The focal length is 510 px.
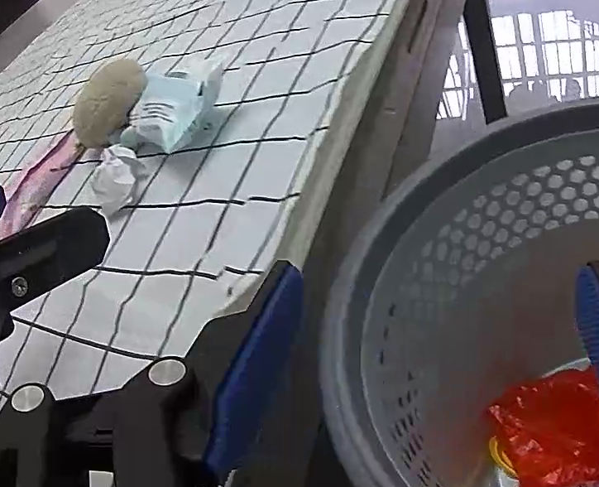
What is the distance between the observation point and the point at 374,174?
0.309 metres

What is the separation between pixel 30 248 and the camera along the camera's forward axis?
0.417 feet

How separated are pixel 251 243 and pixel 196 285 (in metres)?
0.033

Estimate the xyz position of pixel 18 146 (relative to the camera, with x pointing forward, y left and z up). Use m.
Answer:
(0.487, 0.312, 0.086)

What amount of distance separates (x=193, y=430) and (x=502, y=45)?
174.9 cm

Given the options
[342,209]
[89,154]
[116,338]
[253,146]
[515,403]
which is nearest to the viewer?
[116,338]

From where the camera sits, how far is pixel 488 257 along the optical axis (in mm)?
313

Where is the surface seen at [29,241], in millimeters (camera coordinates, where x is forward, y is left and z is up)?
(129, 77, -3)

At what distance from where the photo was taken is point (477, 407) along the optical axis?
0.357 m

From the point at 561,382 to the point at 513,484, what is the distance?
10.3 cm

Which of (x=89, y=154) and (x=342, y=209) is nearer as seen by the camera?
(x=342, y=209)

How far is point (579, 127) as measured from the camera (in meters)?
0.254

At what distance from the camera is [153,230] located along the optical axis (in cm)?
28.5

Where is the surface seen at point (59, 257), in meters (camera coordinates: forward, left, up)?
(0.133, 0.069, -0.006)

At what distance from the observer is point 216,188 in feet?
0.931

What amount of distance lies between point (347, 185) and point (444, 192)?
54mm

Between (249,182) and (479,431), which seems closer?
(249,182)

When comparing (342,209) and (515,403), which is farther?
(515,403)

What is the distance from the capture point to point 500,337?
344 mm

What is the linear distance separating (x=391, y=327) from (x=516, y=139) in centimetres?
12.8

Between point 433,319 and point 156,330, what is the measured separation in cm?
16.2

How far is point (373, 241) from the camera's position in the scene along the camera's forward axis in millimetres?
252

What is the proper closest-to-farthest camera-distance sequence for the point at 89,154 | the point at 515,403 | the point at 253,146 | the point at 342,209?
1. the point at 342,209
2. the point at 253,146
3. the point at 515,403
4. the point at 89,154
